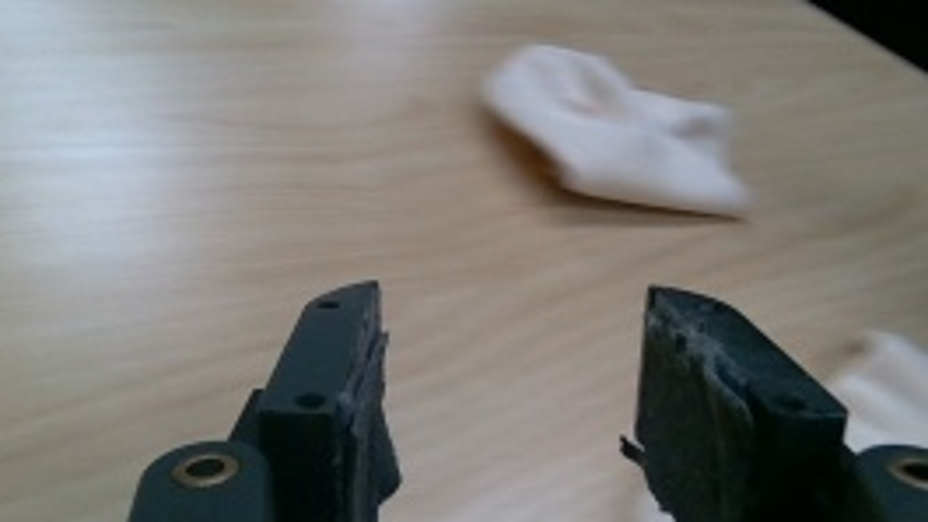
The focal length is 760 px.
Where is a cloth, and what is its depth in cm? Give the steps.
Position in the image: (632, 141)
Edge pixels: (489, 83), (748, 190)
Size in the image = sqrt((748 - 489)**2 + (190 - 83)**2) = 280 px
Physical size ~ 10.5 cm
Depth = focal length * physical size / size in the image = 760 * 10.5 / 280 = 28.5 cm
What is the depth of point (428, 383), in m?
0.182
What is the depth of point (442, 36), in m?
0.330
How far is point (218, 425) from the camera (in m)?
0.157
